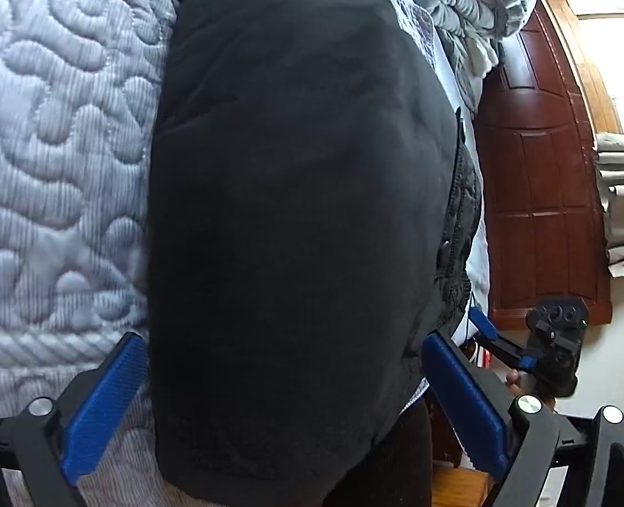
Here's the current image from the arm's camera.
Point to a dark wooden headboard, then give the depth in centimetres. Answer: <541, 166>, 114.0 centimeters
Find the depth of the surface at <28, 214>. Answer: Around 9.0 centimeters.
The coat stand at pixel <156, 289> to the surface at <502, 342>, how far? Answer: Not in frame.
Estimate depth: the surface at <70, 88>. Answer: Around 10.0 centimeters.
